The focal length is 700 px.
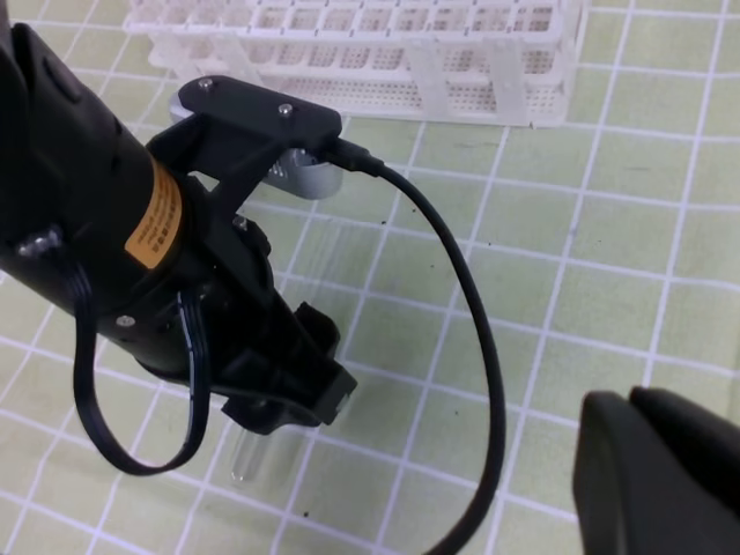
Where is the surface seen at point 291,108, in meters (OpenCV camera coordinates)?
(-0.024, -0.069, 0.259)

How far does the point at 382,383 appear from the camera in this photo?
1.155ft

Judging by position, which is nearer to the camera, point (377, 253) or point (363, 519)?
point (363, 519)

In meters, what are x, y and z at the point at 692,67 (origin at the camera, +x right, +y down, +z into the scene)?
(0.176, -0.121, 0.374)

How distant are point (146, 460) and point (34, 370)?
9.8 centimetres

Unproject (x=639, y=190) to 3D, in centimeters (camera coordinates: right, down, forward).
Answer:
(14.1, -5.3, 35.5)

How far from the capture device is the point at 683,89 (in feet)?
1.216

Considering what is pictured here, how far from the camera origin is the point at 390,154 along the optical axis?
40.5cm

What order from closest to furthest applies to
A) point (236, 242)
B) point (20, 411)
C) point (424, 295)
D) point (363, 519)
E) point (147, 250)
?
point (147, 250), point (236, 242), point (363, 519), point (424, 295), point (20, 411)

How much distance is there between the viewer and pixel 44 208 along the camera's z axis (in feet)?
0.622

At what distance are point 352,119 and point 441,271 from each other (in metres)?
0.118

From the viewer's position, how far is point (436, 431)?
0.335m

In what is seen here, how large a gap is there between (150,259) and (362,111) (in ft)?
0.761

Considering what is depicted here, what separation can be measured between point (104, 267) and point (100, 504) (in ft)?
0.671

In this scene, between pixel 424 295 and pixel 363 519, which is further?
pixel 424 295

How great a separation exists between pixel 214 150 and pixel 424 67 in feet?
0.480

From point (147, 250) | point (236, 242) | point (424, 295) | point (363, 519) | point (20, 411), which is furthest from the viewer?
point (20, 411)

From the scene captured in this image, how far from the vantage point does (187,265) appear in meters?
0.231

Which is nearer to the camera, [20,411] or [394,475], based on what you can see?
[394,475]

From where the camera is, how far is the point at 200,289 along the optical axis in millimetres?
237

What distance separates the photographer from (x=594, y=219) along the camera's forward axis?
355 millimetres

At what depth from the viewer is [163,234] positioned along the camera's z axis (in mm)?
220

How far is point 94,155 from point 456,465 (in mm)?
212
